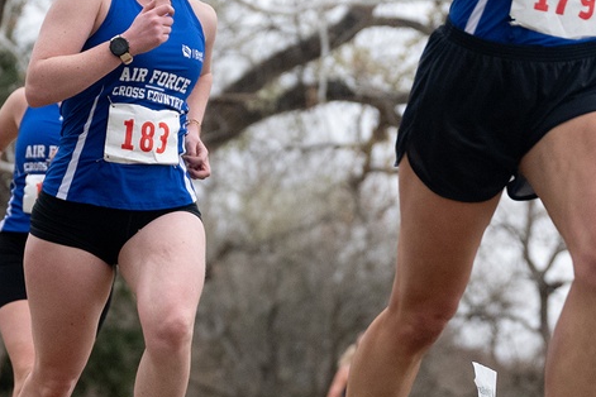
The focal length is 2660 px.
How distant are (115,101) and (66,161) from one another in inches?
10.9

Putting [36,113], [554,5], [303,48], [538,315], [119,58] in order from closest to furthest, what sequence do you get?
1. [554,5]
2. [119,58]
3. [36,113]
4. [303,48]
5. [538,315]

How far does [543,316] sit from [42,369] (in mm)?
50995

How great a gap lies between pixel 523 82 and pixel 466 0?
0.35m

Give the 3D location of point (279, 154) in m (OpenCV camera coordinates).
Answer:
(-0.34, -0.78, 47.40)

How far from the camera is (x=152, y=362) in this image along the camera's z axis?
9.34m

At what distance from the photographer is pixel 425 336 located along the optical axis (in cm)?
704

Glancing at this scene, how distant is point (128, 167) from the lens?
29.7 feet

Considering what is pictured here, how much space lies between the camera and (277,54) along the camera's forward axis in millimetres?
35379

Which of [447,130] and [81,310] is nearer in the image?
[447,130]

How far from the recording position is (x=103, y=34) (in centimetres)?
919

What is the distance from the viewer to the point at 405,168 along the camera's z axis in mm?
6902

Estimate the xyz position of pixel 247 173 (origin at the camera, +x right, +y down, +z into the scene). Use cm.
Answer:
(-118, -57, 6194)

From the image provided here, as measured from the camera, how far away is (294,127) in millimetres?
43821

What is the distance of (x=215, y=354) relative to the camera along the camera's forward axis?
78.4m

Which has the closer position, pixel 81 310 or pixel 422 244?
pixel 422 244

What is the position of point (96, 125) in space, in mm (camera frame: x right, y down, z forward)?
(-686, -248, 9071)

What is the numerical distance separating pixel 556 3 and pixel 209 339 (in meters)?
70.7

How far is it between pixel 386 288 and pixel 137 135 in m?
66.1

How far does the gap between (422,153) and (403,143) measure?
0.65ft

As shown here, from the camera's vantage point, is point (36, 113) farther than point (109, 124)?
Yes

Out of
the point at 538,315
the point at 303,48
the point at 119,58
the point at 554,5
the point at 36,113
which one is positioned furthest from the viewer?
the point at 538,315

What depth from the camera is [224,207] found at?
6485 cm
